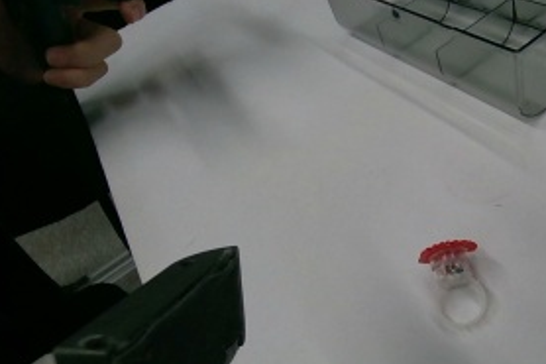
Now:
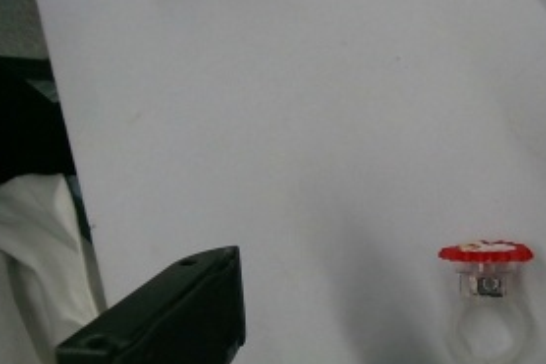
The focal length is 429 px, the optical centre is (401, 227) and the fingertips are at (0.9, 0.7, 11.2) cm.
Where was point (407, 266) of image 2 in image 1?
[398, 279]
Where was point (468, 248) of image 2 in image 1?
[435, 245]
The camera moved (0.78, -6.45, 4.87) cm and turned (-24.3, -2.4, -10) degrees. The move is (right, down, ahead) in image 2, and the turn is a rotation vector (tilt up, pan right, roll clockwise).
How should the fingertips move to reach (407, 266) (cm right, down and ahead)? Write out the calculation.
Match in image 1: (398, 279)
Lens distortion: small
With the camera's turn undone = (398, 279) rotated by (24.3, 2.4, 10) degrees = (424, 94)
Disparity in y = 94 - 266 = -172 px
Pixels from centre = 94 - 227 = -133 px
Depth = (focal length * move down - pixels from centre * move ahead) / disparity = (429 * (-6.45) - (-133) * 4.87) / (-172) = (-2767.05 - (-647.71)) / (-172) = -2119.34 / (-172) = 12.3 cm
Right of the camera = (x - centre x) * depth / focal length = (407 - 401) * 12.3 / 429 = 0.2 cm
Down from the camera = (y - centre y) * depth / focal length = (266 - 227) * 12.3 / 429 = 1.1 cm
From the fingertips = (right, down, depth) - fingertips = (0.2, 1.1, 12.3) - (0.9, 0.7, 11.2) = (-0.7, 0.4, 1.1) cm
Between the fingers? maybe
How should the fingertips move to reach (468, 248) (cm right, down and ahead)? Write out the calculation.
Match in image 1: (435, 245)
Lens distortion: small
With the camera's turn undone = (435, 245) rotated by (24.3, 2.4, 10) degrees = (469, 63)
Disparity in y = 63 - 248 = -185 px
Pixels from centre = 63 - 227 = -164 px
Depth = (focal length * move down - pixels from centre * move ahead) / disparity = (429 * (-6.45) - (-164) * 4.87) / (-185) = (-2767.05 - (-798.68)) / (-185) = -1968.37 / (-185) = 10.6 cm
Right of the camera = (x - centre x) * depth / focal length = (468 - 401) * 10.6 / 429 = 1.7 cm
Down from the camera = (y - centre y) * depth / focal length = (248 - 227) * 10.6 / 429 = 0.5 cm
From the fingertips = (right, down, depth) - fingertips = (1.7, 0.5, 10.6) - (0.9, 0.7, 11.2) = (0.8, -0.2, -0.6) cm
Between the fingers? yes
